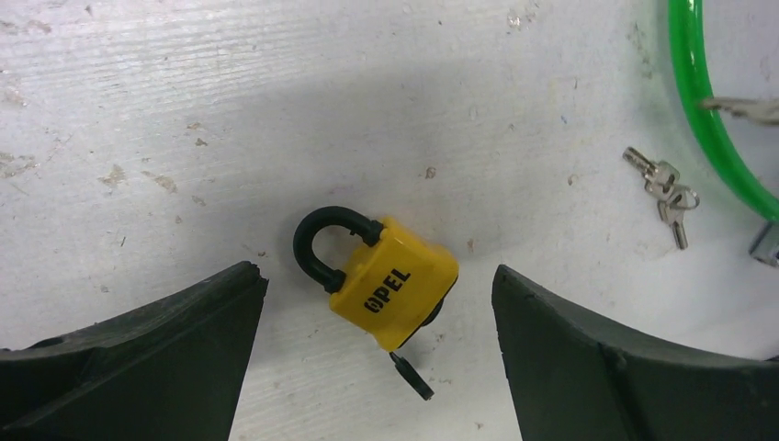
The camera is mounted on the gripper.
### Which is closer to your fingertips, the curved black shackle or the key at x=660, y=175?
If you compare the curved black shackle and the key at x=660, y=175, the one nearest the gripper jaws is the curved black shackle.

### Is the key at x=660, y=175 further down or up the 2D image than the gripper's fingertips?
In the 2D image, the key at x=660, y=175 appears further up.

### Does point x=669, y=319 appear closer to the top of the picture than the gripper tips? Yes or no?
No.

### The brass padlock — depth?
The camera's distance to the brass padlock comes out to 0.16 meters.

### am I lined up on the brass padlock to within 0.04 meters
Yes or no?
yes

